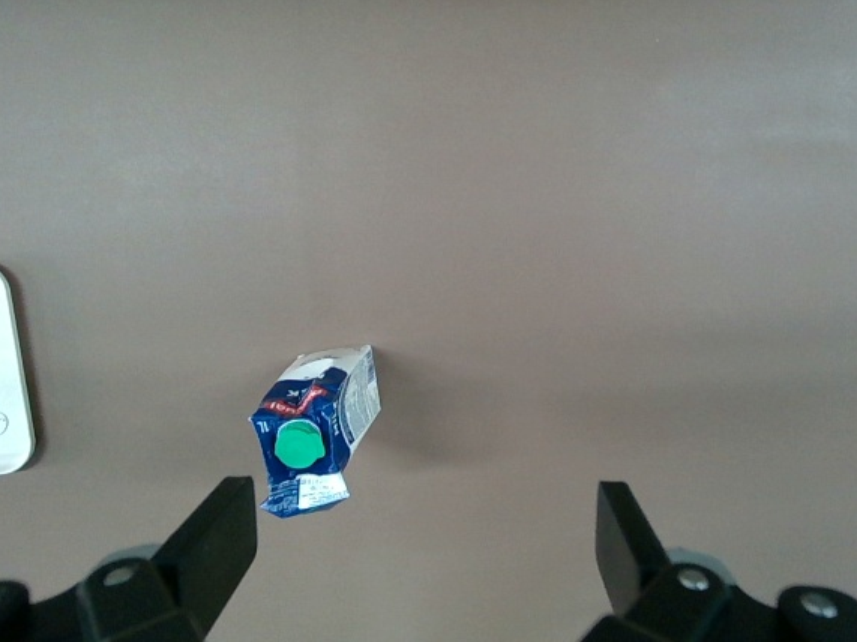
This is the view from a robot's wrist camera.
> If we only count the gripper's forward direction, how far is the green cap at pixel (297, 447) from the fingertips? Answer in inches. Reply in plain English.
About 9.1 inches along the axis.
> does the gripper need to shift left to line up with the green cap at pixel (297, 447)
True or false?
true
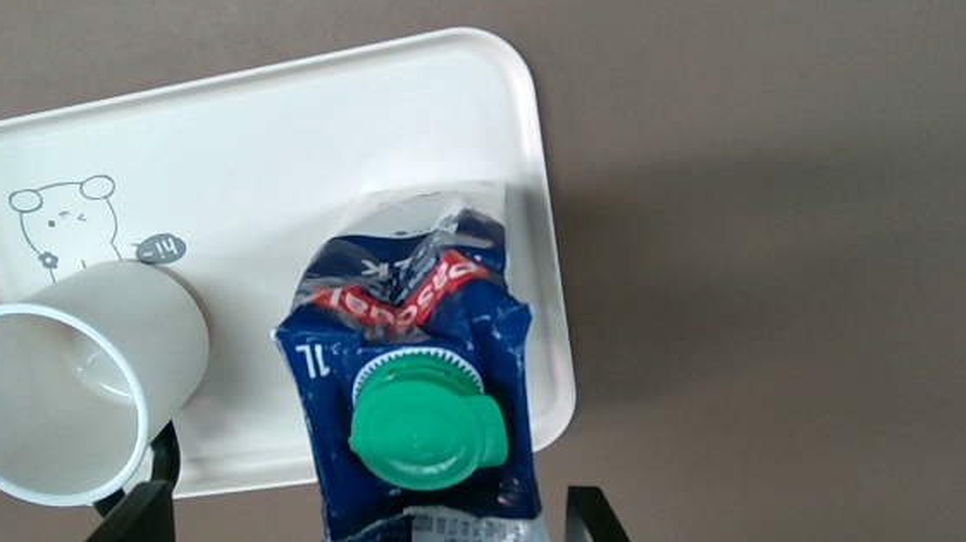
> If we only count the gripper's forward direction, how far is the cup at pixel (55, 386) from the fingertips? Answer in inches. Reply in plain English.
About 7.2 inches along the axis.
> does the gripper need to shift left to line up with the green cap at pixel (426, 425)
True or false?
false
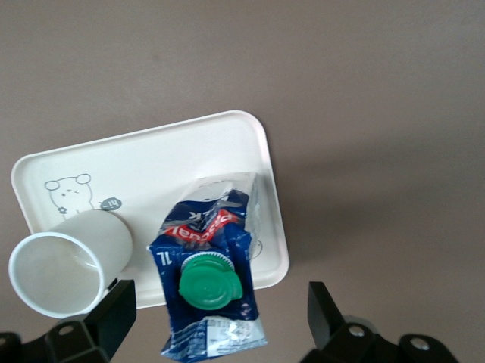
> If we only count the gripper's forward direction, how far is the cup at pixel (63, 268) from the fingertips? Answer in inches. Reply in plain English.
About 7.0 inches along the axis.
> does the gripper need to shift left to line up with the cup at pixel (63, 268)
True or false?
true
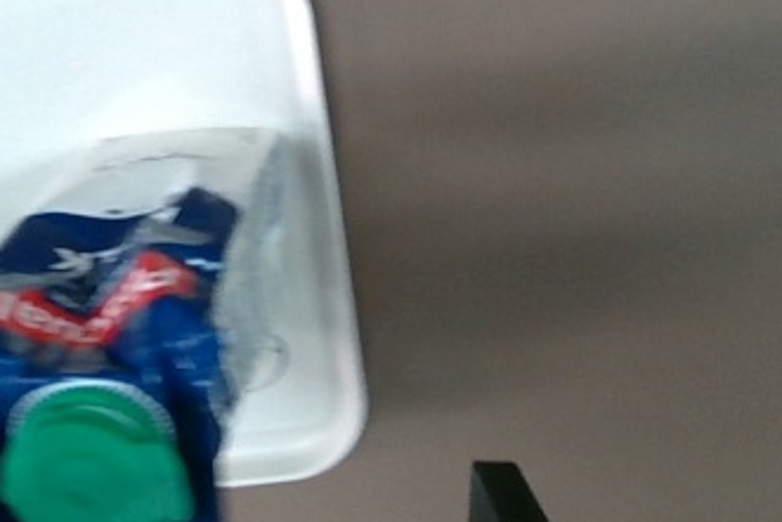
> does the gripper need to shift left to line up with the green cap at pixel (88, 468)
True or false?
true
